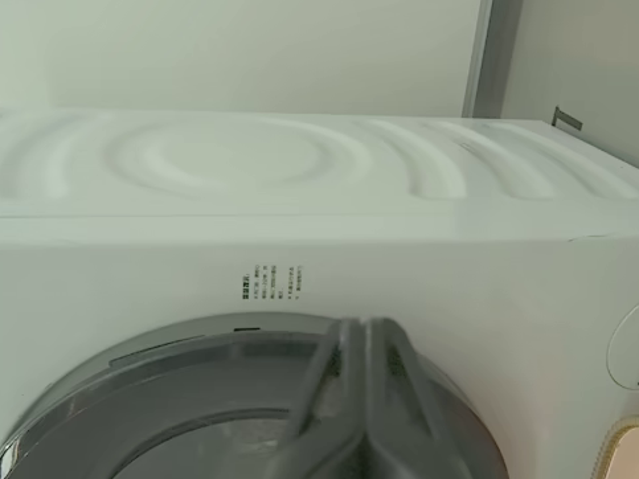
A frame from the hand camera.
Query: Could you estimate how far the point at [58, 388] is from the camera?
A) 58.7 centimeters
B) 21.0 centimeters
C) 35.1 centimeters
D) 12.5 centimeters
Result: C
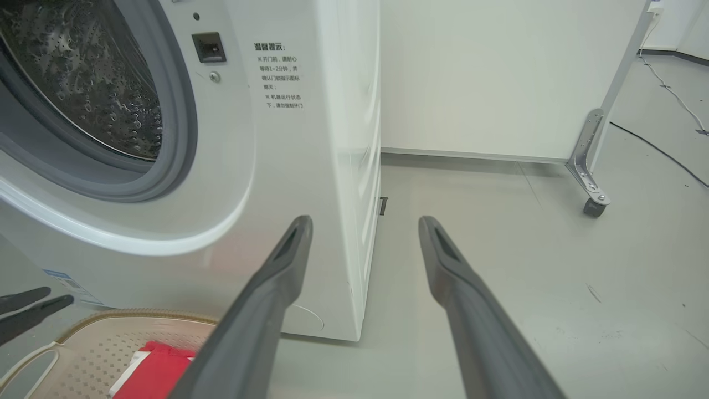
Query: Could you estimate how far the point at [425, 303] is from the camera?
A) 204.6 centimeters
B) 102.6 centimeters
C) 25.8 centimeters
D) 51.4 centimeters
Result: D
